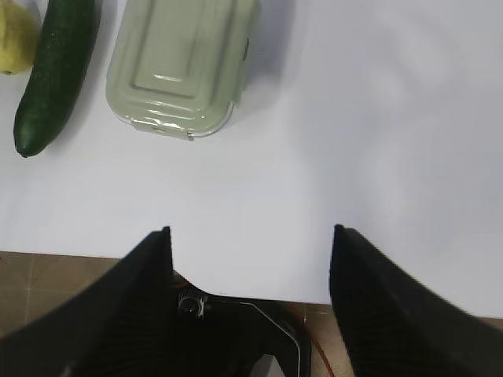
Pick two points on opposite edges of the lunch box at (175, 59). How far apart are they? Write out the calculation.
Physical size ≈ 10.2 cm
Edge pixels: (115, 46), (243, 75)
Size in the image = sqrt((243 - 115)^2 + (75 - 46)^2) = 131 px
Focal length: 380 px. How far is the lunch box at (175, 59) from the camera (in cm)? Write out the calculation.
Depth = focal length * physical size / size in the image = 380 * 10.2 / 131 = 29.6 cm
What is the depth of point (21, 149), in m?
0.33
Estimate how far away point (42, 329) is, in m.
0.07
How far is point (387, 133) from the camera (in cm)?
31.6
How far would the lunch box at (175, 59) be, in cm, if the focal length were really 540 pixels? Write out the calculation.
Depth = focal length * physical size / size in the image = 540 * 10.2 / 131 = 42.0 cm
